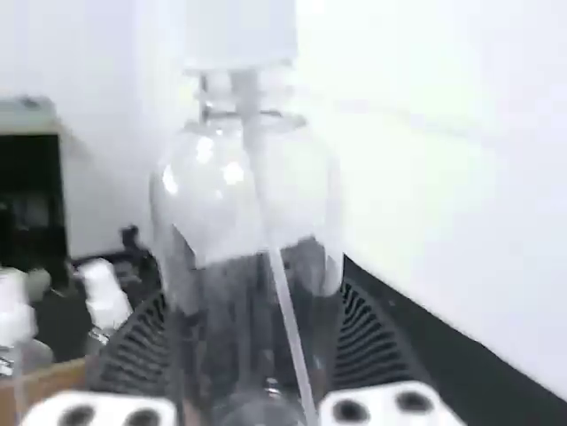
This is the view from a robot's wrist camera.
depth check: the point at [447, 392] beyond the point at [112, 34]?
nope
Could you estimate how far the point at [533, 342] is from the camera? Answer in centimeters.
43.7 cm
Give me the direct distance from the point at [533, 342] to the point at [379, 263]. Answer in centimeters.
21.3 cm
